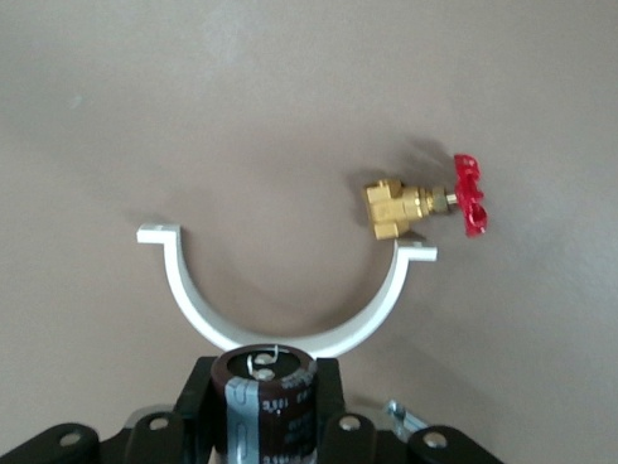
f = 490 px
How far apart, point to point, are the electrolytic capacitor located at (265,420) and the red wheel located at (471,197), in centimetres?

I'd say 20.7cm.

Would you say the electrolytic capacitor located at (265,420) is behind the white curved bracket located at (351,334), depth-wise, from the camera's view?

No.

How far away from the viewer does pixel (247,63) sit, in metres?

Approximately 0.314m.

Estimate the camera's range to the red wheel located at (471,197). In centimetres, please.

29.0cm, roughly.

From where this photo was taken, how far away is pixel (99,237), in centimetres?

Estimated at 34.6cm.

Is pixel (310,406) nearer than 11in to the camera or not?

Yes.

